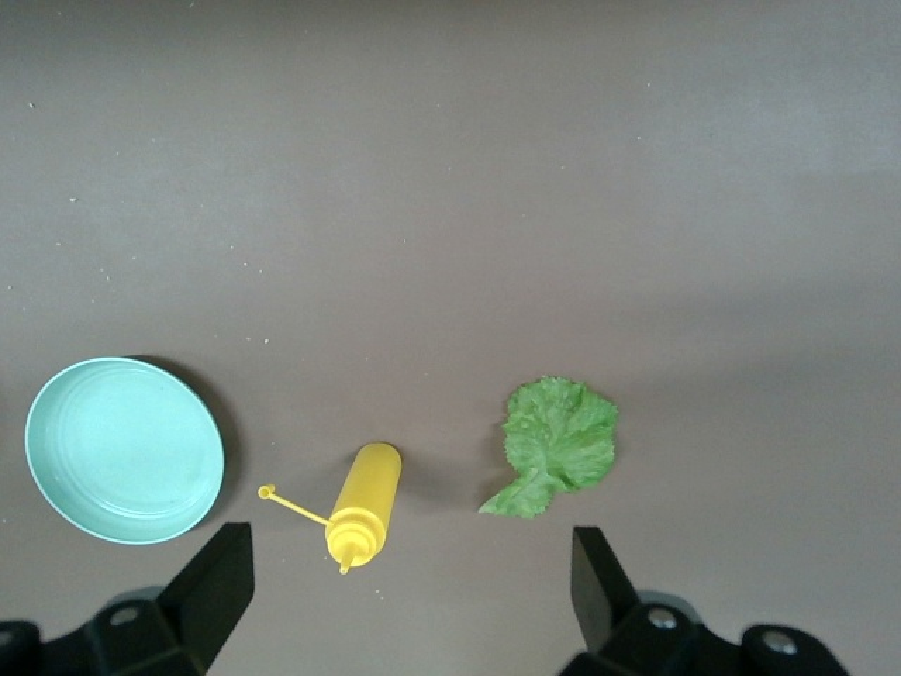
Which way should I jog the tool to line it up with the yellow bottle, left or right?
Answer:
Left.
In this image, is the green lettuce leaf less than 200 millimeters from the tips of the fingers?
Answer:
No.
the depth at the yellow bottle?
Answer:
423 millimeters.
